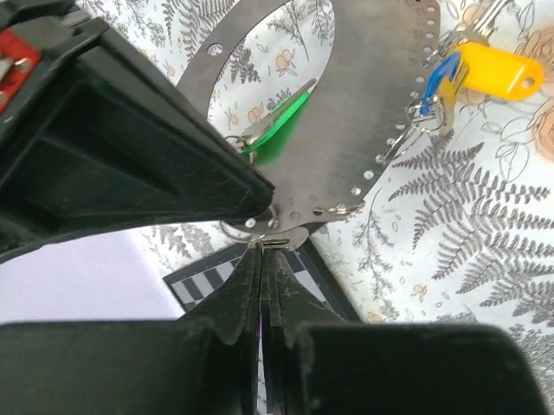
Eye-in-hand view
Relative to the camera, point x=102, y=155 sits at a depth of 4.4 in.
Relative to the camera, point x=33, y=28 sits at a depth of 3.4 in.
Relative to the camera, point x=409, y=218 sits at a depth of 11.0 in.
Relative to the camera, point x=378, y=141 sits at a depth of 6.0 in.
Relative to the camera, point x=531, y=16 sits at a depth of 7.3 in.
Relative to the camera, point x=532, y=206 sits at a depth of 8.8 in.
